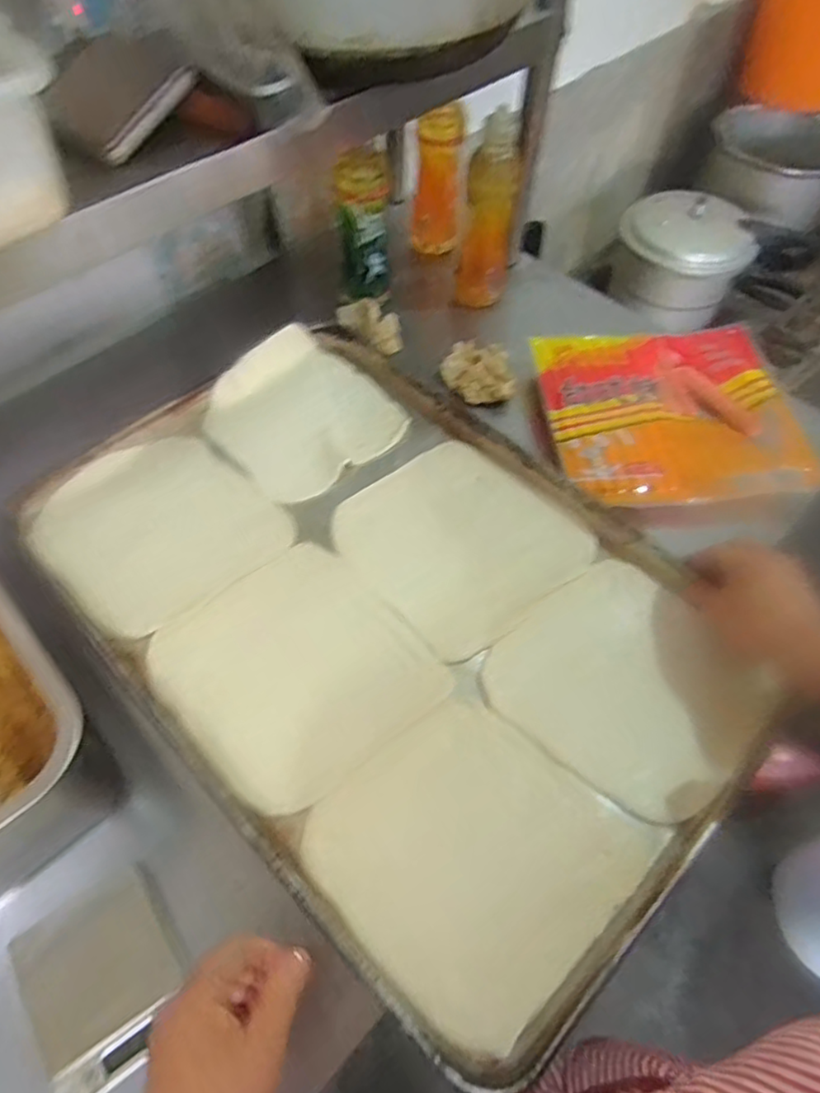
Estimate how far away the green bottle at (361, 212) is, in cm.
81.1
